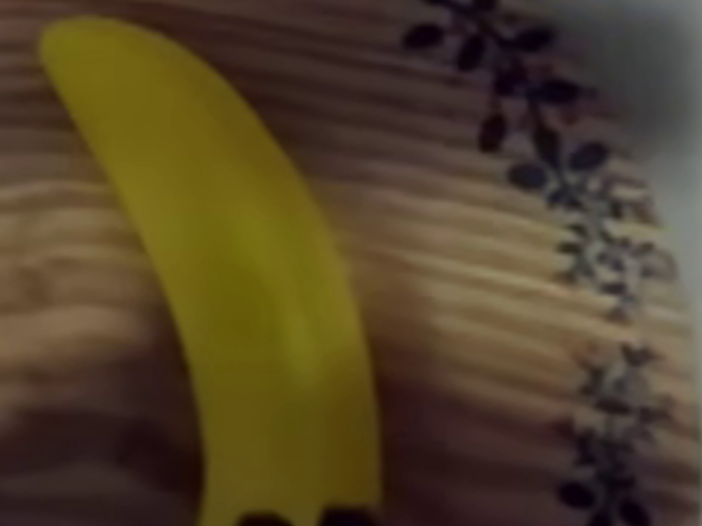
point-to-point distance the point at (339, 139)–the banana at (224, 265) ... 3.5 centimetres
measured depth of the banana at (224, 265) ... 20.1 centimetres
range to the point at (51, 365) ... 22.2 centimetres
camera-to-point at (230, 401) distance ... 20.4 centimetres
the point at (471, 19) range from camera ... 21.2 centimetres
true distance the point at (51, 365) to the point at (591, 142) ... 11.4 centimetres
